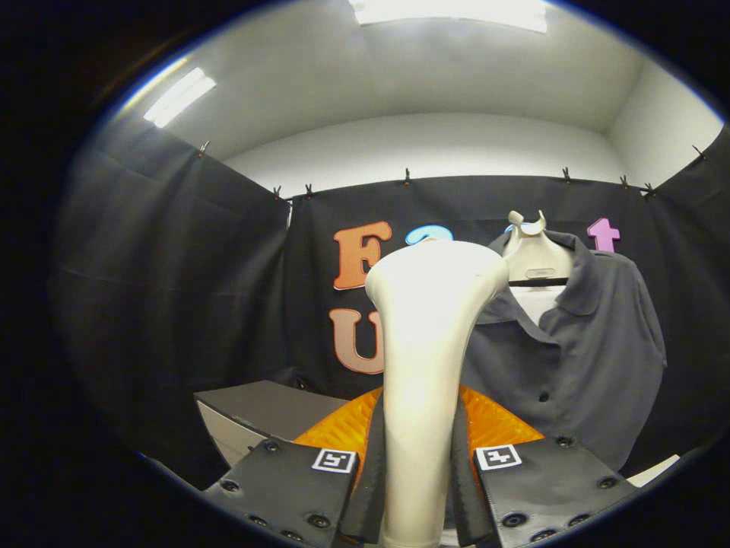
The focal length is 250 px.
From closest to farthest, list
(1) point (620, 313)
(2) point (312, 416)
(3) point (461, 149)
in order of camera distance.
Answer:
(1) point (620, 313) → (2) point (312, 416) → (3) point (461, 149)

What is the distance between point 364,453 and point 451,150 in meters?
1.666

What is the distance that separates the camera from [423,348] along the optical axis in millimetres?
112

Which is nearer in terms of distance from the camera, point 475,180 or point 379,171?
point 475,180

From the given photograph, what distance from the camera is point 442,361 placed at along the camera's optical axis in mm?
107

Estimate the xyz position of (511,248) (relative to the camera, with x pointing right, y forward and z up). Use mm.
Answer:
(222, 334, 48)

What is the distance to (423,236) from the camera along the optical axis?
1091mm

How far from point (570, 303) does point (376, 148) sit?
5.416ft

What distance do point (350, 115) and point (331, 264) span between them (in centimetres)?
158.7

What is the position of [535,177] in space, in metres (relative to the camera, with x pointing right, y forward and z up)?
(0.816, 0.942, 0.577)

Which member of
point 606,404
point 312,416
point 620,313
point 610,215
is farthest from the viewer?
point 610,215

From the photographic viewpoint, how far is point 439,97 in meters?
1.388

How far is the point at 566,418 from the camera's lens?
197mm

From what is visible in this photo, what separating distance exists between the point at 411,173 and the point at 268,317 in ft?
3.844

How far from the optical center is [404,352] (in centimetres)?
11.5

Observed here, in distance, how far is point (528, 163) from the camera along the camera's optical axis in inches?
44.37

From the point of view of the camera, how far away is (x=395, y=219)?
1.173m

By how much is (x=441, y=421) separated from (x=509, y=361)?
0.242 m

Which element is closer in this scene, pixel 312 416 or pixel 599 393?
pixel 599 393

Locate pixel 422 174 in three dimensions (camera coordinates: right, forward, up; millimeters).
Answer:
(295, 1270, 644)

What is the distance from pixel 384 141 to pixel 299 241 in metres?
0.990

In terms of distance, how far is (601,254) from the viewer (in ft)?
0.865

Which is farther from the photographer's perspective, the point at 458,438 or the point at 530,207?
the point at 530,207
